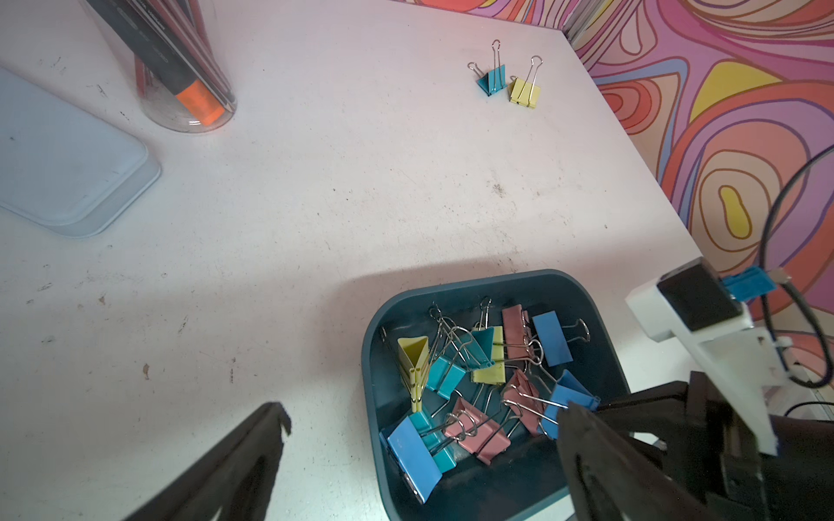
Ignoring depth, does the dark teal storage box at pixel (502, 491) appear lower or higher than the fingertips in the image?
Lower

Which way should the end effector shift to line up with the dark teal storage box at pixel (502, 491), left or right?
Right

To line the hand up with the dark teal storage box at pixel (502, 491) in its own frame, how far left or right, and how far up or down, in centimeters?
Right by 6.7 cm; down by 17.3 cm

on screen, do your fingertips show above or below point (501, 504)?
Above

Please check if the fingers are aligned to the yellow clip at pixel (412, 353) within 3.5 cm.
No

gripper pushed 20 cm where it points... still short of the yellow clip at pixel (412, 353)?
No

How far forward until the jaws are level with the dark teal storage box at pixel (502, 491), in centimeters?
Around 6.6 cm

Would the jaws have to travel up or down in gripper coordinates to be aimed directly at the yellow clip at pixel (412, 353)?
Down

